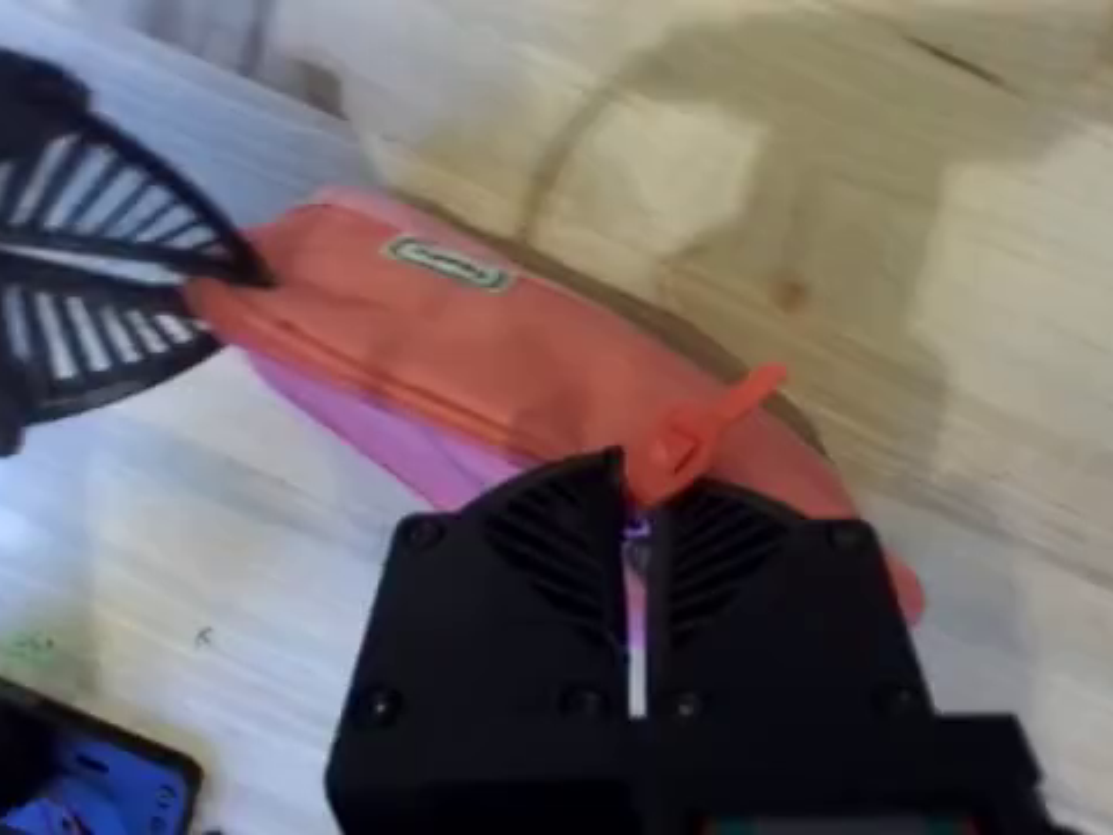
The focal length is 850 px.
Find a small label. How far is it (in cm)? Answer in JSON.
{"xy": [411, 251], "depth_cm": 24.3}
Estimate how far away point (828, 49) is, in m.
0.258
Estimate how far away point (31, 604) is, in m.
0.358
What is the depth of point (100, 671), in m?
0.366
